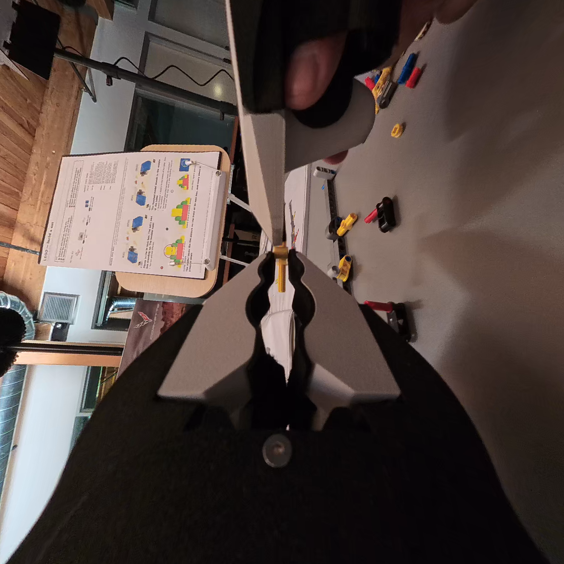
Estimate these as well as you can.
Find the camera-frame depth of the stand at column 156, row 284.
Looks like 52.3 centimetres.
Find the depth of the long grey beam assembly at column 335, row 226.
Looks like 22.6 centimetres.
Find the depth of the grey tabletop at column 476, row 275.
Looks like 10.3 centimetres.
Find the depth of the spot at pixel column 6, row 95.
Looks like 281.9 centimetres.
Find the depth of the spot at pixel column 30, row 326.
Looks like 253.9 centimetres.
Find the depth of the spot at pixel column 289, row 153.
Looks like 10.5 centimetres.
